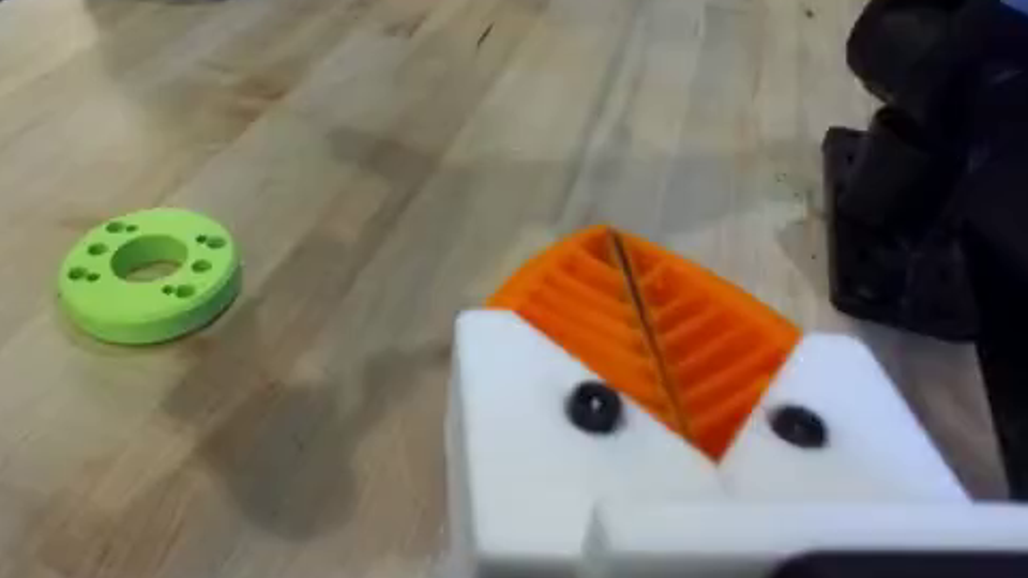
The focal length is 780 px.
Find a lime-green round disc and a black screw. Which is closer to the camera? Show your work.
Lime-green round disc: pixel (133, 309), depth ≈ 37.3 cm
Black screw: pixel (799, 427), depth ≈ 11.0 cm
Comparison: 11.0 < 37.3
Closer to the camera: black screw
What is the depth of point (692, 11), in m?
0.747
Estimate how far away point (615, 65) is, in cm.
64.8
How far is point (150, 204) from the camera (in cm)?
47.1
